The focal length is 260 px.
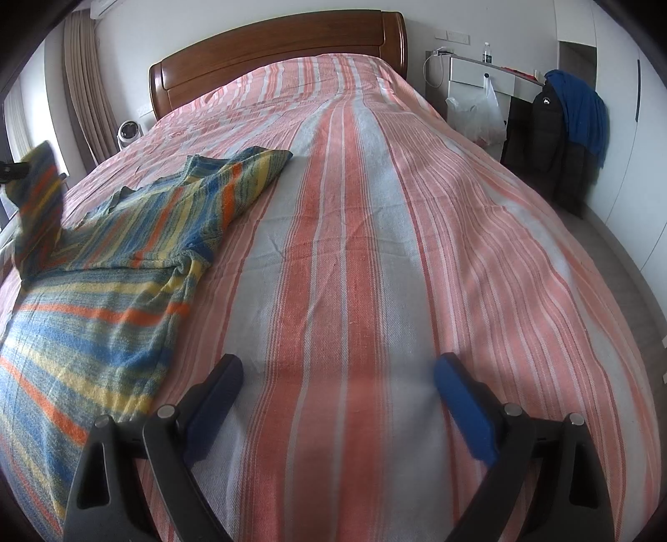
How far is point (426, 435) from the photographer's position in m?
0.08

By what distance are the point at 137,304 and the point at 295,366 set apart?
0.10 m

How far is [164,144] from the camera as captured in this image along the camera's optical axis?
53.8 centimetres

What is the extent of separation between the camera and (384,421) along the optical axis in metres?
0.08

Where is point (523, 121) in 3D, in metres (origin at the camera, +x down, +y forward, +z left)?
(-0.975, 0.983, -1.091)

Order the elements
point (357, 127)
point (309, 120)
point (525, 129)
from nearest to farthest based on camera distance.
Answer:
1. point (357, 127)
2. point (309, 120)
3. point (525, 129)

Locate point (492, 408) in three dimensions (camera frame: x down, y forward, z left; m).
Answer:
(0.035, 0.058, -0.044)

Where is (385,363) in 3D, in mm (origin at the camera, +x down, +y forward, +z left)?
(30, 95, -18)

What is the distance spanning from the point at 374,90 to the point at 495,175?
95.2cm

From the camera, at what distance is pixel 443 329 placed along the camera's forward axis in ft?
0.34

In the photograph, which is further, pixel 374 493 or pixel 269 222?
pixel 269 222

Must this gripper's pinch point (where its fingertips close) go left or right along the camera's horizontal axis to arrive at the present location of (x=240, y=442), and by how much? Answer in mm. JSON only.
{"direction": "left", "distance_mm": 37}

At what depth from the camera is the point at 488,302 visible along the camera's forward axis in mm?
107

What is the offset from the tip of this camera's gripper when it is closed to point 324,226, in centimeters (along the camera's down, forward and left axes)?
(-7.3, 2.4, 1.0)

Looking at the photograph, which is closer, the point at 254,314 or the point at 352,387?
the point at 352,387

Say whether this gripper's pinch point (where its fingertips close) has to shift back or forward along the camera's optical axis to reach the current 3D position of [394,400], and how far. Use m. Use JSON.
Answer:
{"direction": "back", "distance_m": 0.045}

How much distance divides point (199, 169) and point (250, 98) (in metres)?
1.08

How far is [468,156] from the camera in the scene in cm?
24.3

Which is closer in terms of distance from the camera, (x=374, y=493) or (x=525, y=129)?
(x=374, y=493)

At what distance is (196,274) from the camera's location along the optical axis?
0.13 m

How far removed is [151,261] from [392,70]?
1.42m

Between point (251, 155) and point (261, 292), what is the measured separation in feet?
0.65

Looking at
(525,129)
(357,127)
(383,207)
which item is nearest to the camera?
(383,207)

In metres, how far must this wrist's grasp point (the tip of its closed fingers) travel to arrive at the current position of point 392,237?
0.07

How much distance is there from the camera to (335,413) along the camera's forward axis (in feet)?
0.27

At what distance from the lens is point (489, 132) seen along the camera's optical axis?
105.2 cm

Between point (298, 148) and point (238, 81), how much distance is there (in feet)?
4.66
